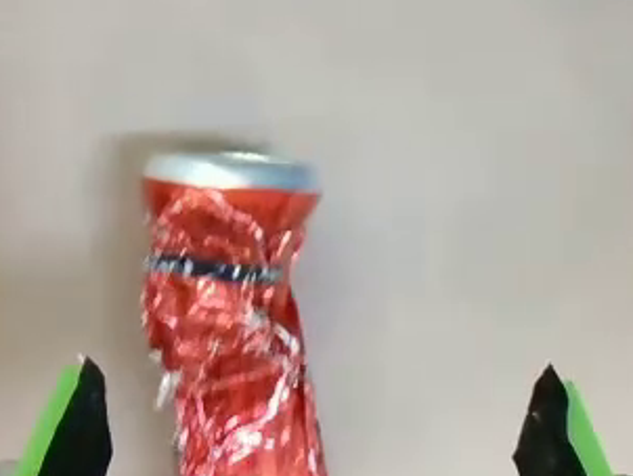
The surface at (332,61) is how far from the camera?
Answer:
247 mm
Compute the depth of the surface at (202,269) in camera coordinates.
Answer:
198 mm
What's the distance to the surface at (296,388) from the camera position?
Answer:
212 mm
From where this photo was taken, how far away is the surface at (487,15)?
Answer:
268 mm
